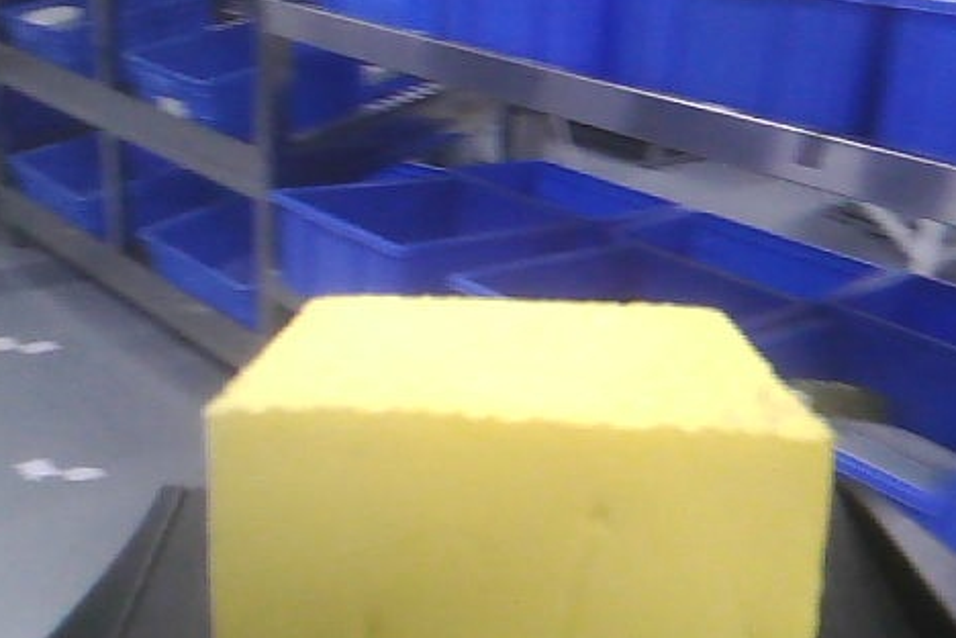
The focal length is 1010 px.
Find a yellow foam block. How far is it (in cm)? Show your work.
Position in the image: (519, 557)
Edge pixels: (209, 548), (824, 548)
Size in the image = 824 - 209 = 615 px
Actual size ≈ 5.0 cm
Distance = focal length × actual size / size in the image = 1010 × 5.0 / 615 = 8.2 cm
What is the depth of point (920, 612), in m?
0.090
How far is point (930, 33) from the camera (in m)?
1.067
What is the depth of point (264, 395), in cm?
8.2
